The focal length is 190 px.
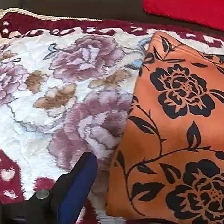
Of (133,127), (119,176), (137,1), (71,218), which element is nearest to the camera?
(71,218)

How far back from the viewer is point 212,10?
1.151ft

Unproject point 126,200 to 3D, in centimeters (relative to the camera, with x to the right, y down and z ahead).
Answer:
(0.8, 7.2, 14.5)

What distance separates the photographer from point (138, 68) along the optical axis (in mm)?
272

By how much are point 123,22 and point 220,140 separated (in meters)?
0.348

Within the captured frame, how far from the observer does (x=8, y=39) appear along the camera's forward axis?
49.0 cm

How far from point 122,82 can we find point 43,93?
0.409 ft

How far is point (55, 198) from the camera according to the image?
0.077 metres

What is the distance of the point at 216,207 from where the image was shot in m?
0.132

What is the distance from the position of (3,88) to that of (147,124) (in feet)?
0.908

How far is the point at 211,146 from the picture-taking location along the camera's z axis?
170 millimetres

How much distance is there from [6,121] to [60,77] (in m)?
0.112

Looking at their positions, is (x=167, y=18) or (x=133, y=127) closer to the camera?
(x=133, y=127)

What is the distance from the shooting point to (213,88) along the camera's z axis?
0.206 meters

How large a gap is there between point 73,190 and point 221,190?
130mm

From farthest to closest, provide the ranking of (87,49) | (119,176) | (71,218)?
(87,49), (119,176), (71,218)

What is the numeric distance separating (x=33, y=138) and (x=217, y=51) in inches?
12.79

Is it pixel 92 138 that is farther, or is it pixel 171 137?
pixel 92 138

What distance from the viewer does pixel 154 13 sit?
0.400m

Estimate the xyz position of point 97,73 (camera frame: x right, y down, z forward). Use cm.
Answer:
(-2.3, -5.7, 29.2)

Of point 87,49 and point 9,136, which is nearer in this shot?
point 9,136

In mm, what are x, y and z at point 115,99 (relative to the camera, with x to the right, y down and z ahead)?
(4, -15, 245)

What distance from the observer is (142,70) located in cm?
22.3
